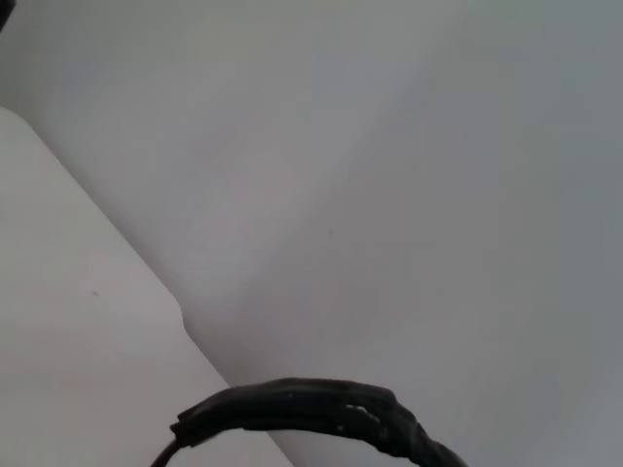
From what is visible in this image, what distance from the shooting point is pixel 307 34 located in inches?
21.99

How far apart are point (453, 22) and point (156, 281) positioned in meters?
0.36

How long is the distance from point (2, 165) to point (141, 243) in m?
0.16

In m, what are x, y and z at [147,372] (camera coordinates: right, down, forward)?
(-0.128, 0.103, 0.445)

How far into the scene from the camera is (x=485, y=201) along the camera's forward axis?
0.45 meters

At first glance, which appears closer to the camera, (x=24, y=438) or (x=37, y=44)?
(x=24, y=438)

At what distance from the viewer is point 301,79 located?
55.5cm

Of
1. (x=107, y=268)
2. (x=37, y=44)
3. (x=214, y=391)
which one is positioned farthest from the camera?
(x=37, y=44)

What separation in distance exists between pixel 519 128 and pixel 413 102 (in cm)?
9.1

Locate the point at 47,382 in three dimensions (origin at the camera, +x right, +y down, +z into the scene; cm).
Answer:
(-16.9, 9.2, 37.1)

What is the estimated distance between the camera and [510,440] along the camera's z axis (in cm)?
41.4

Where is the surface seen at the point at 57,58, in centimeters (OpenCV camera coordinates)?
(-33.3, -22.6, 76.3)

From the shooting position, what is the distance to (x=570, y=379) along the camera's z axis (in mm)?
399

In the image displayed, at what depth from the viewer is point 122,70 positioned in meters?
0.69

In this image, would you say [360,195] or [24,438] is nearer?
[24,438]

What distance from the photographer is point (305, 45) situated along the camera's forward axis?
0.56 m

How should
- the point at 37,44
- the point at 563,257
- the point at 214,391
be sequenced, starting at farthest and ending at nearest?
1. the point at 37,44
2. the point at 214,391
3. the point at 563,257

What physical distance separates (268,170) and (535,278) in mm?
262

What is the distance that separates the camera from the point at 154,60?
667 millimetres

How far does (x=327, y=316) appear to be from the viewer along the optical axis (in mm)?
503

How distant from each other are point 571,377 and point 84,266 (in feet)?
1.32

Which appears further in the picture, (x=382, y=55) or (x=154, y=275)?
(x=154, y=275)

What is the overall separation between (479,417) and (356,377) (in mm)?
101
